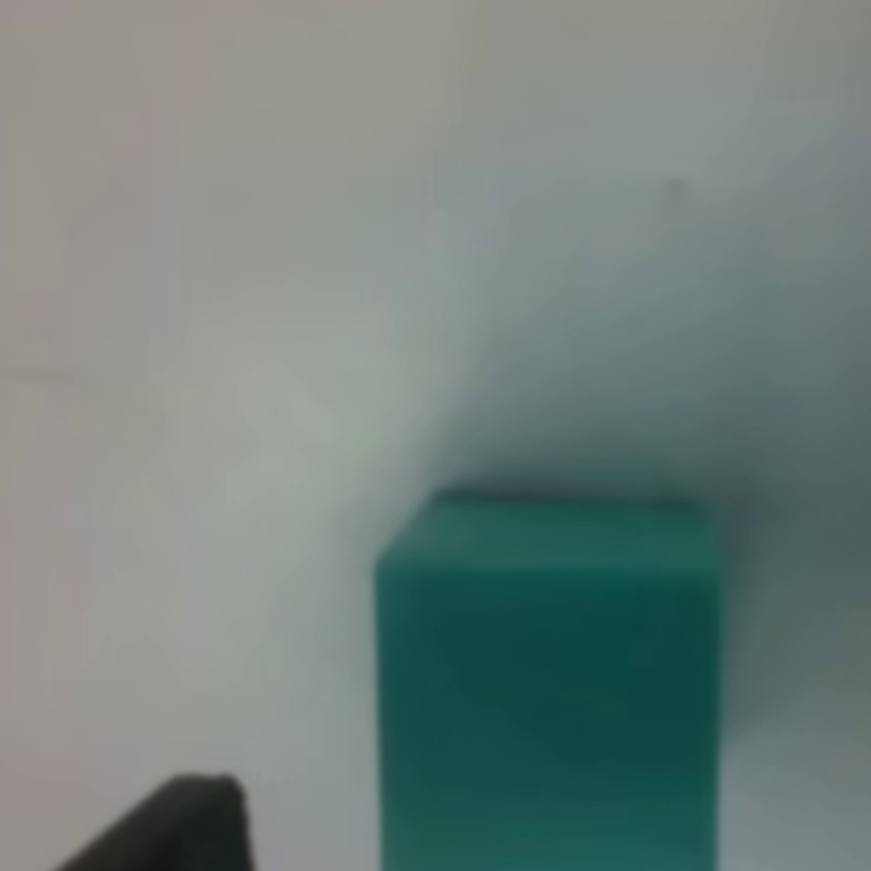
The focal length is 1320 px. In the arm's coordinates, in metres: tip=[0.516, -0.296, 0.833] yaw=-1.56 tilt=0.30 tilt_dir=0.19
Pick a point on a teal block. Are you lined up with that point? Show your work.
Teal block: pixel (551, 691)
Spot straight below the gripper: (659, 720)
Gap right in the picture ≈ -0.013 m
Gap up in the picture ≈ 0.003 m
Picture right, in the arm's axes = (cos(yaw), sin(yaw)) = (cos(-1.56), sin(-1.56)) = (0.011, -1.000)
Picture up, in the arm's axes = (-sin(yaw), cos(yaw)) = (1.000, 0.011)
Move = gap right × picture right + gap up × picture up = -0.013 × (0.011, -1.000) + 0.003 × (1.000, 0.011) = (0.003, 0.013) m
New position = tip + move = (0.516, -0.296) + (0.003, 0.013) = (0.519, -0.283) m
Length of the move = √(0.003² + 0.013²) = 0.013 m
Lined up (within 0.02 m)? 0.013 < 0.02, so yes
